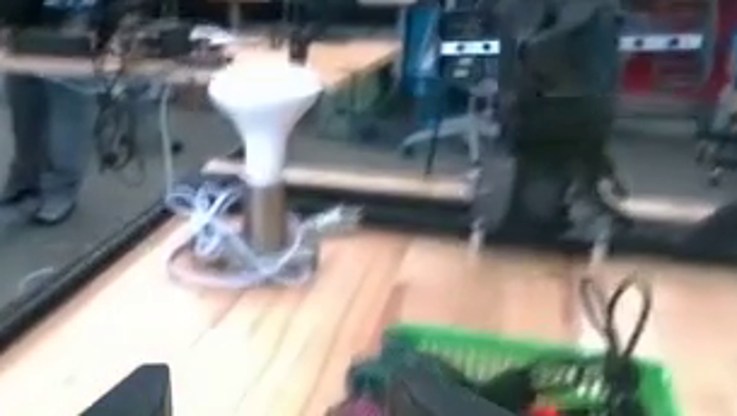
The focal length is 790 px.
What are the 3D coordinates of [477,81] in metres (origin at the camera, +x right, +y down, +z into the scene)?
(0.079, -0.096, 0.635)

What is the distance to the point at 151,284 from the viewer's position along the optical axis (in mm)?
651

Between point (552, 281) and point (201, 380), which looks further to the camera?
point (552, 281)

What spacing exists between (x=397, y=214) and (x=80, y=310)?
0.348 metres

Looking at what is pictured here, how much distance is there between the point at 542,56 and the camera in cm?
54.7

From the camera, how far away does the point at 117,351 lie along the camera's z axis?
1.770 ft

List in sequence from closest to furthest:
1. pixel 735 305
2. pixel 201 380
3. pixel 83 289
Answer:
pixel 201 380 → pixel 83 289 → pixel 735 305

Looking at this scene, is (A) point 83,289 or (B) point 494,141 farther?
(B) point 494,141

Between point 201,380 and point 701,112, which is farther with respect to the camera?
point 701,112

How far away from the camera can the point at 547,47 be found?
0.547 meters

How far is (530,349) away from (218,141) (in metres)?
3.346

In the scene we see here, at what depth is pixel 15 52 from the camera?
218.0 centimetres

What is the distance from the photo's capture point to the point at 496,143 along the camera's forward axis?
31.50 inches

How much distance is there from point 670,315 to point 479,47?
26.0 cm

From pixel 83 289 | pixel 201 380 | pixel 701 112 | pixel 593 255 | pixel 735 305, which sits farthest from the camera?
pixel 701 112

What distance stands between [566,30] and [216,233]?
31.5cm

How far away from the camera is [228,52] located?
2226 mm

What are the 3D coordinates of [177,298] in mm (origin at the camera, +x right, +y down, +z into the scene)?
(-158, 75, 629)

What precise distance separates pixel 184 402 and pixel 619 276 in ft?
1.356

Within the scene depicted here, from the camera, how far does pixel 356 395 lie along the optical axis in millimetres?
345

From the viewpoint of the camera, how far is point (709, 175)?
11.985 ft

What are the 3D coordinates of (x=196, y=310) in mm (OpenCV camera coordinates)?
(-137, 82, 608)

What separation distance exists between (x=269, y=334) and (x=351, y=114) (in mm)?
1585
